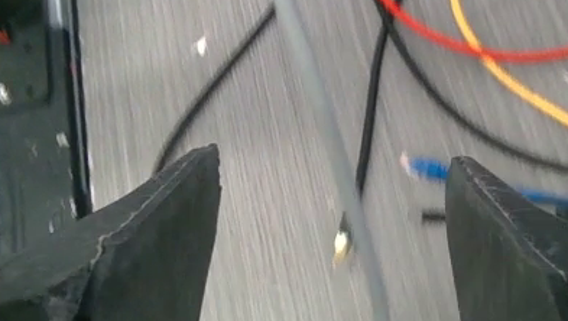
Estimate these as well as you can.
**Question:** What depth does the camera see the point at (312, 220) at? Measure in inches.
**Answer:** The point at (312, 220) is at a depth of 17.9 in.

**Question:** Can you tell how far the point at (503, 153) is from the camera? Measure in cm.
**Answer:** The point at (503, 153) sits 44.2 cm from the camera.

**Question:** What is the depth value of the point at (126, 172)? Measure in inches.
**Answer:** The camera sees the point at (126, 172) at a depth of 19.4 in.

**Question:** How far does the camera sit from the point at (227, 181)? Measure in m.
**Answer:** The distance from the camera to the point at (227, 181) is 0.475 m.

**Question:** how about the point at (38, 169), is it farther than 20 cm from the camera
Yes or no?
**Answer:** yes

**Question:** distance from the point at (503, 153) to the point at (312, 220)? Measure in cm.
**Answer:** distance from the point at (503, 153) to the point at (312, 220) is roughly 14.6 cm

